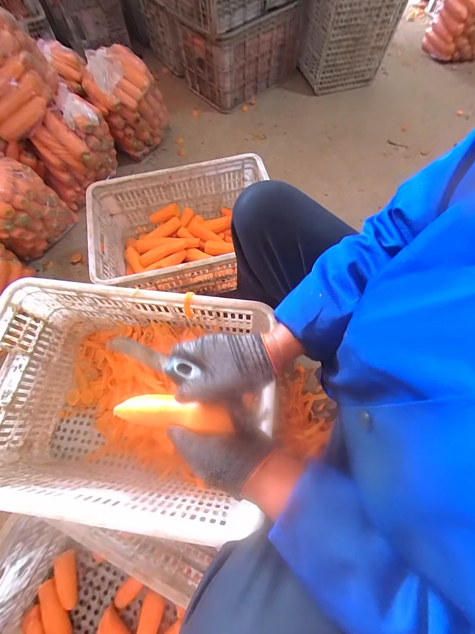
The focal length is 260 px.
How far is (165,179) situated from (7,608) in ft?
3.61

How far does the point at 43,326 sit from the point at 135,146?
3.063 ft

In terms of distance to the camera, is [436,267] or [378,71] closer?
[436,267]

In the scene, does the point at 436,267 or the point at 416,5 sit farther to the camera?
the point at 416,5

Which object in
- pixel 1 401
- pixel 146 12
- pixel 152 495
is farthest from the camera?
pixel 146 12

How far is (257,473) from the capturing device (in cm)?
27.7

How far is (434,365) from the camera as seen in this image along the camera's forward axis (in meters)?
0.19

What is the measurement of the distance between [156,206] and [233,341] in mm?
786

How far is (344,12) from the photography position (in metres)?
1.14

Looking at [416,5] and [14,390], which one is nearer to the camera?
[14,390]

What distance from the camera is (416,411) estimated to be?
205 millimetres

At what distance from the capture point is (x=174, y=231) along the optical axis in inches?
33.91

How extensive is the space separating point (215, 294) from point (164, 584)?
665 millimetres

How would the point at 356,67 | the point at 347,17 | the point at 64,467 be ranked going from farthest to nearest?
1. the point at 356,67
2. the point at 347,17
3. the point at 64,467

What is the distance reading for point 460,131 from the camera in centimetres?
111.0

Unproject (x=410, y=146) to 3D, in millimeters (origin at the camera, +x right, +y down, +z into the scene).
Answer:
(774, -764, 1167)

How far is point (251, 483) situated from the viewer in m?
0.28

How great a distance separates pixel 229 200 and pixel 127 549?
3.225ft

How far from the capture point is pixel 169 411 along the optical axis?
336 mm

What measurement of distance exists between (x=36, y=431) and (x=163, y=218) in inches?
28.80

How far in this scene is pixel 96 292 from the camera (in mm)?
587

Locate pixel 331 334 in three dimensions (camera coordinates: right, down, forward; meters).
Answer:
(0.111, 0.021, 0.309)

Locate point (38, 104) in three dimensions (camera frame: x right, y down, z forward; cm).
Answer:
(-67.6, -71.9, 88.5)
